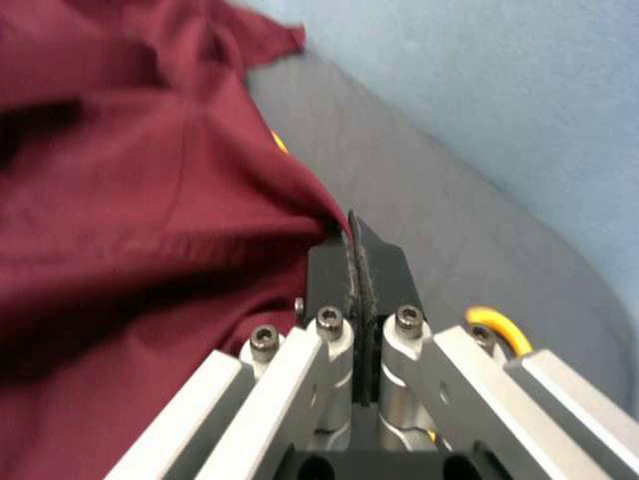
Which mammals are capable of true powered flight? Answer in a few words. Only bats
Estimate how far from the lens the red cloth near (150, 180) is. I need it in millimeters. Number only. 220
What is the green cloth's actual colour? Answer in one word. Maroon
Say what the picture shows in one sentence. Your gripper is pinching the edge of a dark red cloth, with a grey surface and part of a curved yellow object behind it.
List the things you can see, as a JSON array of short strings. ["dark red cloth", "gripper", "grey padded surface", "curved yellow object", "light blue background surface"]
